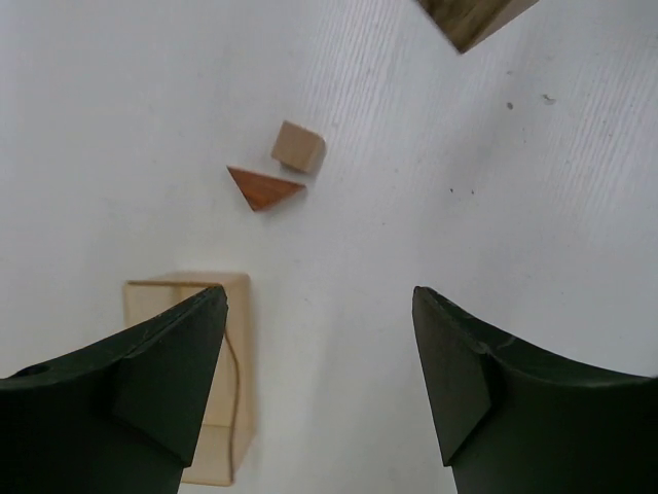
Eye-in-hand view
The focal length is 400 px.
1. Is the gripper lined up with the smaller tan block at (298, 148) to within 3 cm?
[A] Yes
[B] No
B
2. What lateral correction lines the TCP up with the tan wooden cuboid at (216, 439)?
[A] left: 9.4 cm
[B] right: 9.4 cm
A
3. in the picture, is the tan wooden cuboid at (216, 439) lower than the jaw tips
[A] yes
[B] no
A
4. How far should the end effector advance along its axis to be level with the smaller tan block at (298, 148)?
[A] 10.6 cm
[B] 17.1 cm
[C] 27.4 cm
B
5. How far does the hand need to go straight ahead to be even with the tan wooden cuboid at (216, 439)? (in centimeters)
1.1 cm
